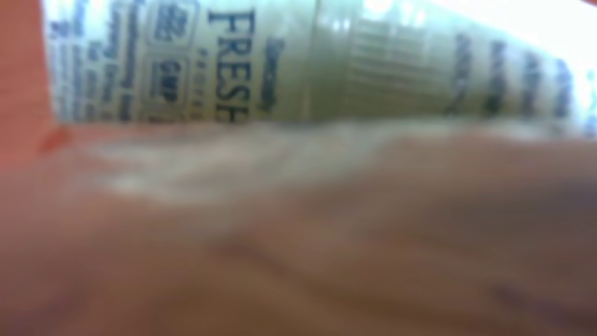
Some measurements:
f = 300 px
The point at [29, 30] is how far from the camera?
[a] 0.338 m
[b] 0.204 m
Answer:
a
